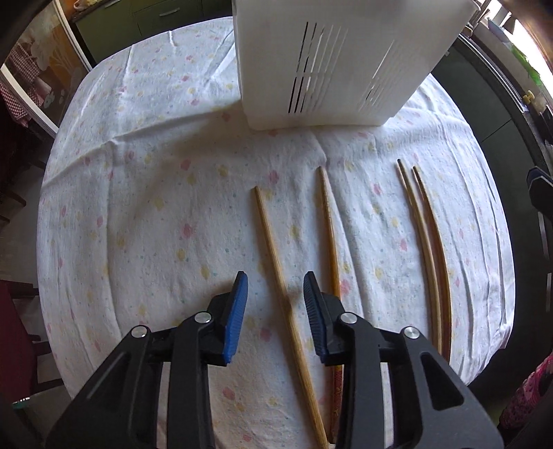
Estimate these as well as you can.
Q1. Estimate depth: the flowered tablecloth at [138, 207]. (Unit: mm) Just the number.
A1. 135

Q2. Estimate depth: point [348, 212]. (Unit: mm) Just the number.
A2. 145

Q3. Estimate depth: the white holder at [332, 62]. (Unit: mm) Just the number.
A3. 93

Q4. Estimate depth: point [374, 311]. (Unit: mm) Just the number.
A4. 130

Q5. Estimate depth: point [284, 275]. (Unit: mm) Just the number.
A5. 132

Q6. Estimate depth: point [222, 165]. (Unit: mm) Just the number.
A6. 146

